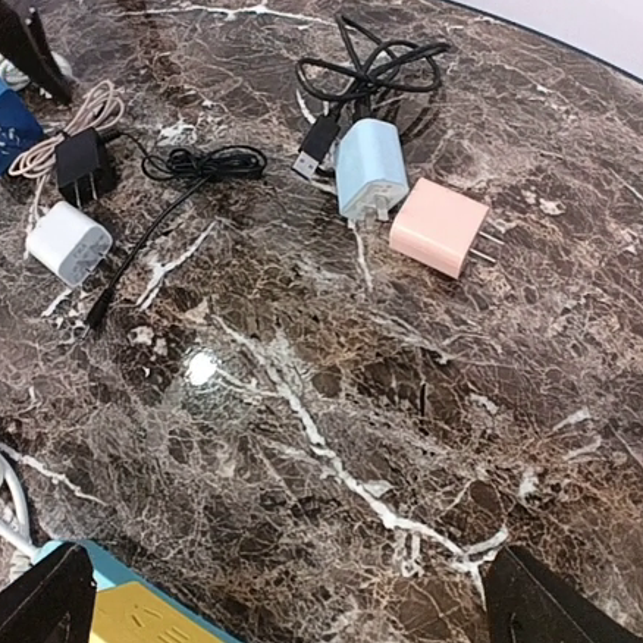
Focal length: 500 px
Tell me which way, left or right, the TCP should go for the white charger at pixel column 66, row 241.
Left

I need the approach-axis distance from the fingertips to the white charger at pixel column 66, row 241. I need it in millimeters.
221mm

